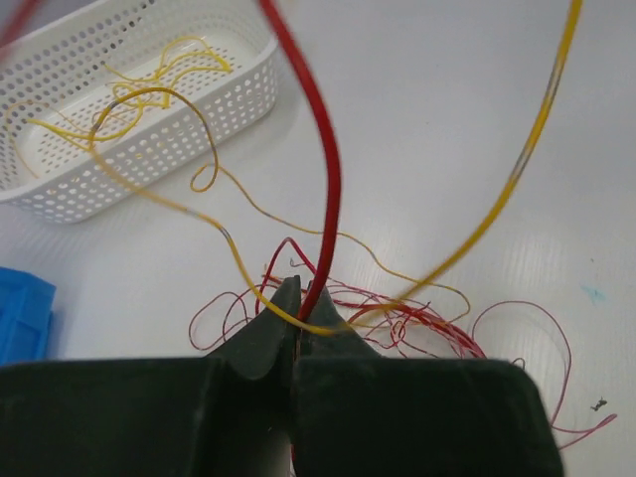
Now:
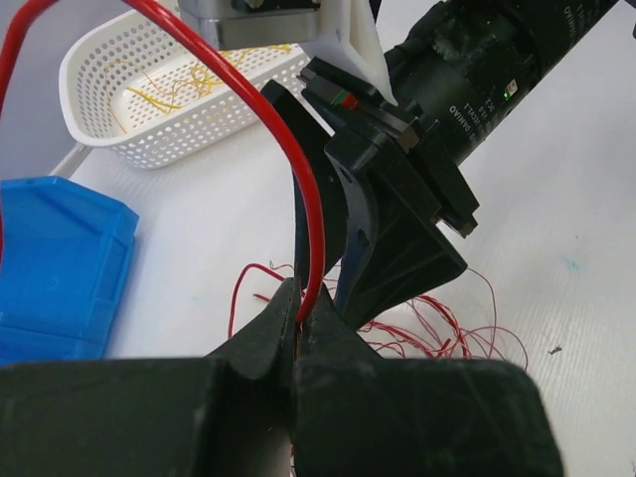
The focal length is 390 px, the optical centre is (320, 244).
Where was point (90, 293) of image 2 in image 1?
out of view
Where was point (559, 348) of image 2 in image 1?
[604, 401]
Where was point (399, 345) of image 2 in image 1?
hidden
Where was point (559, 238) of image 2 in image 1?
[573, 265]
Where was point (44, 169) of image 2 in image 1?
out of view
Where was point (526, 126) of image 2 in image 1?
[509, 139]
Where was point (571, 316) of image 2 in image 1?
[607, 358]
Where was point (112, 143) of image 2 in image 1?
[9, 197]
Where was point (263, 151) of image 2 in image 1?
[211, 190]
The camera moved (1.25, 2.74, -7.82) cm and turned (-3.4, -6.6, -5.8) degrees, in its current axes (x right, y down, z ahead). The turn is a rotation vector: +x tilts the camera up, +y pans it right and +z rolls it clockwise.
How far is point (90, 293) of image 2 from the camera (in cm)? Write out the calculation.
In image 1: out of view, so can't triangulate
Depth by eye: about 38.8 cm
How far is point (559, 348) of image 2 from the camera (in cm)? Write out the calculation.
In image 1: (604, 401)
Lens distortion: small
Corrected for the turn = (604, 401) rotated by (3.4, 6.6, 5.8) degrees = (652, 420)
Parallax in x = 652 - 559 = 93 px
Pixels from centre = 652 - 320 = 332 px
Depth = (focal length * move right - pixels from centre * move ahead) / parallax = (390 * 1.25 - 332 * (-7.82)) / 93 = (487.5 - (-2596.24)) / 93 = 3083.74 / 93 = 33.2 cm
